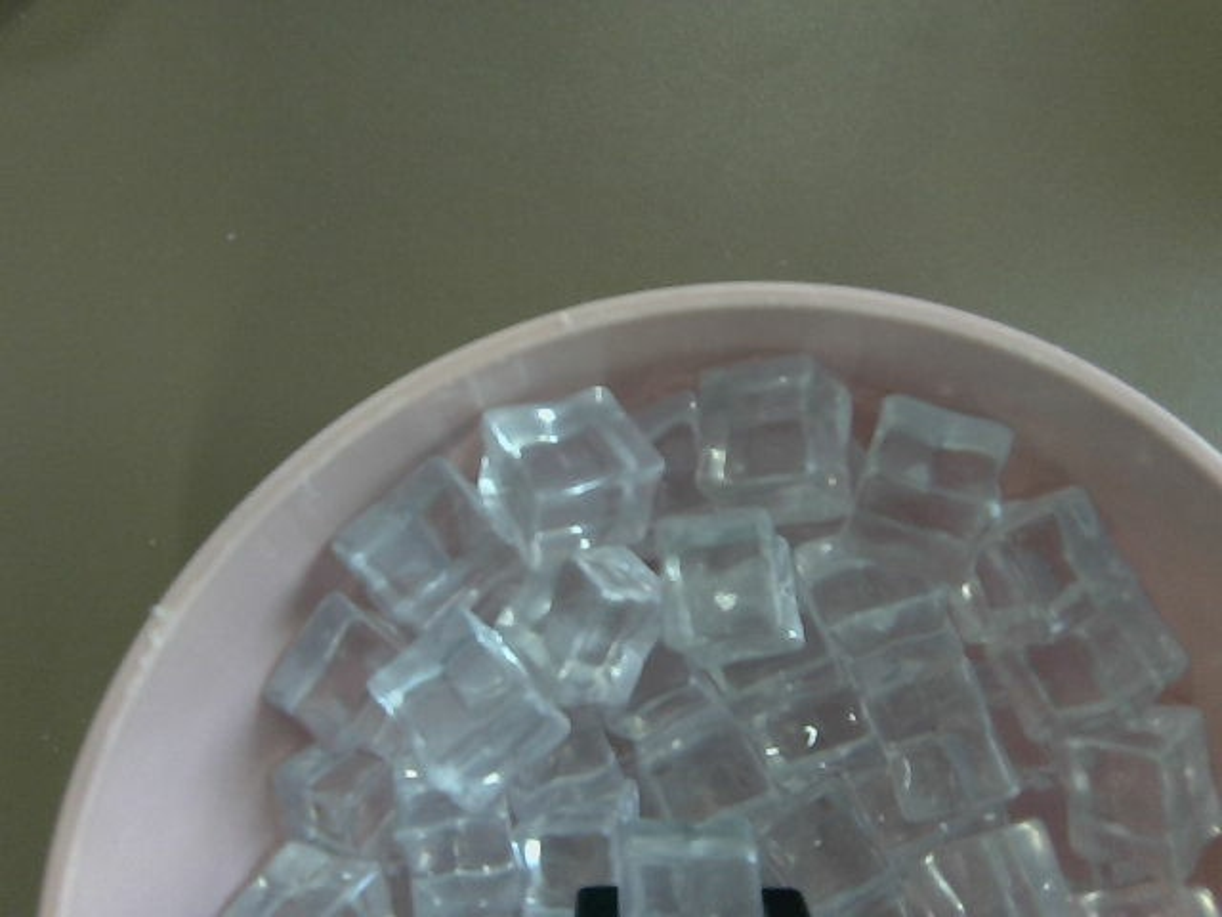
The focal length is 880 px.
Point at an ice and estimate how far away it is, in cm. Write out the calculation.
Location: (569, 472)
Edges: (482, 493), (659, 455)
Size in pixels = √((659 - 482)² + (493 - 455)²) = 181 px
Physical size ≈ 3.1 cm
Distance from the camera = focal length · physical size / size in pixels = 880 · 3.1 / 181 = 15.1 cm
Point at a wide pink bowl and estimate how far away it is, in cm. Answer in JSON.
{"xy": [163, 831], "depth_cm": 14.0}
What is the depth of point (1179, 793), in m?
0.160
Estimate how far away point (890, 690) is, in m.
0.168
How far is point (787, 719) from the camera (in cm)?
16.8
